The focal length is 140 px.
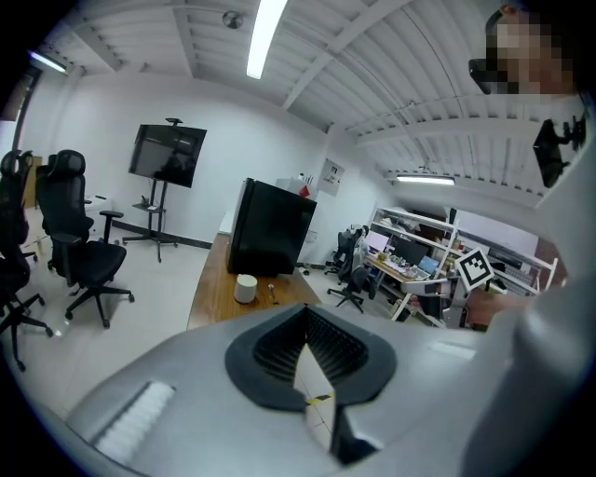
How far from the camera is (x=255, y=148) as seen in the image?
1956mm

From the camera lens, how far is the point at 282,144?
2097mm

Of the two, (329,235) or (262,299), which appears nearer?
(262,299)

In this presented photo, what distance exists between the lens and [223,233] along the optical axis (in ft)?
3.776

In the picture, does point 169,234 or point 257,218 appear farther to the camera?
point 169,234

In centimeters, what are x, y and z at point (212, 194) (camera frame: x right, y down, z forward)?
(-134.4, -65.5, 191.5)

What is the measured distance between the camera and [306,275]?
256.0 centimetres

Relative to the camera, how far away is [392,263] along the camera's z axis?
226.5cm

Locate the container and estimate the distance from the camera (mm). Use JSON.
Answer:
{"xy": [246, 287], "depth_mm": 500}

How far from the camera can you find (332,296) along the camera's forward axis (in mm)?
2124

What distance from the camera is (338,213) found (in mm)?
2827

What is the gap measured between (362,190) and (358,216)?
2.016 feet

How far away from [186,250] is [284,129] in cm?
254.9

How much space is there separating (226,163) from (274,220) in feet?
6.086

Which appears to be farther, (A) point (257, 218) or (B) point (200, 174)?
(B) point (200, 174)

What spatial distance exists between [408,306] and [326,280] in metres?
1.607

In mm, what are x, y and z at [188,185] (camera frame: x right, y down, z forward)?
(-1318, -602, 1354)

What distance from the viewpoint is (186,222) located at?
73.36 inches
